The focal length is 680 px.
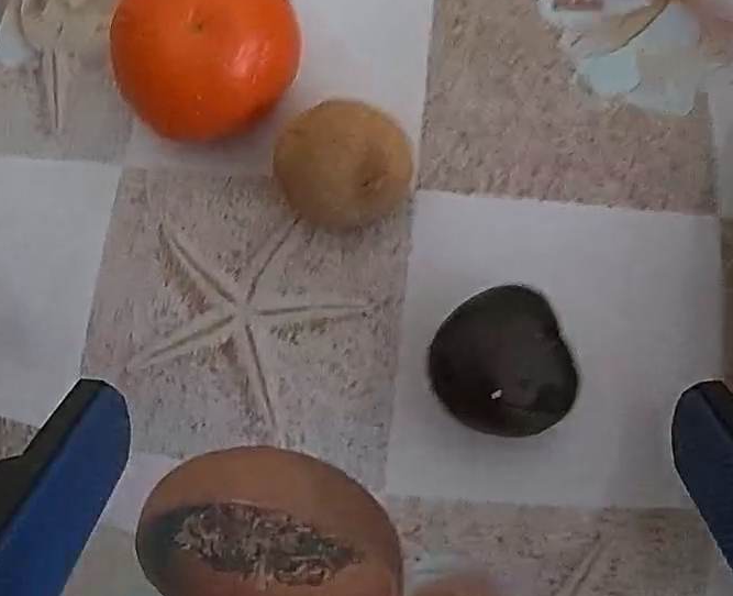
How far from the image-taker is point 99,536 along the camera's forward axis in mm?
130

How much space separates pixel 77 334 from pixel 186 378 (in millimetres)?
28

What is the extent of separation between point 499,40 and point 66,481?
0.13 meters

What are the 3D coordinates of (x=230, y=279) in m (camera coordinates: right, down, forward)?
(-0.028, -0.003, 0.139)

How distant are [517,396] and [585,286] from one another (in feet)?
0.11

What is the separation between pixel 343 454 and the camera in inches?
5.12

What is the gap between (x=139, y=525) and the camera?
5.11 inches

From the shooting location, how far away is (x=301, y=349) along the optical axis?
0.444ft

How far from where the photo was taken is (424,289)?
0.14 metres

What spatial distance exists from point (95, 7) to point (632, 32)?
13.9cm

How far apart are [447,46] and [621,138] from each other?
4.5 centimetres

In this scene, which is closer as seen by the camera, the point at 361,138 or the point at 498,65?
the point at 361,138

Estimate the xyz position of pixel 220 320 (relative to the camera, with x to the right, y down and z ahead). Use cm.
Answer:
(-3.0, 0.5, 13.8)

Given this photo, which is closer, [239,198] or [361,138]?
[361,138]

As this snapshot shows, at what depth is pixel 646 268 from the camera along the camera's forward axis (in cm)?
13.2

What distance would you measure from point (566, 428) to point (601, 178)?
5.3cm

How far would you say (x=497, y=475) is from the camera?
0.13m

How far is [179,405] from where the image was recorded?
0.442ft

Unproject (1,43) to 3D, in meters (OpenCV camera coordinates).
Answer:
(-0.103, -0.067, 0.159)

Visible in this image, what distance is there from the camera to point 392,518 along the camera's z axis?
0.13 meters
